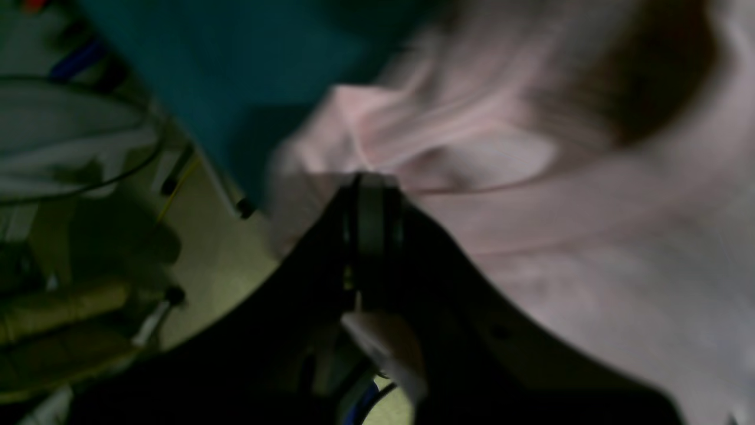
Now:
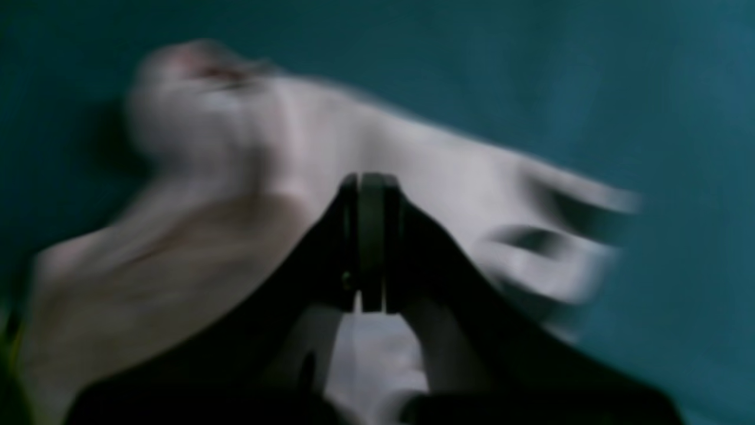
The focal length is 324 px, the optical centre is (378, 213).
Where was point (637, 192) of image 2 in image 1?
out of view
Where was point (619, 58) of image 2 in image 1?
out of view
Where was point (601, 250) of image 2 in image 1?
out of view
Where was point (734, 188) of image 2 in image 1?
out of view
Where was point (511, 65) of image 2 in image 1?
out of view
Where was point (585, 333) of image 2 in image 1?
out of view
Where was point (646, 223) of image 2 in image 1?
out of view
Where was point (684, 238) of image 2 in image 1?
out of view
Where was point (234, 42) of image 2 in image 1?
out of view
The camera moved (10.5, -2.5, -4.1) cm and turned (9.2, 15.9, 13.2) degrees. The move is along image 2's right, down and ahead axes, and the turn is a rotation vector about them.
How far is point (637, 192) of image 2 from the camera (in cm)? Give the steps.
In image 1: out of view, so can't triangulate
Depth by eye ≈ 18.9 cm
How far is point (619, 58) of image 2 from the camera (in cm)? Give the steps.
In image 1: out of view, so can't triangulate
Depth by eye ≈ 20.4 cm
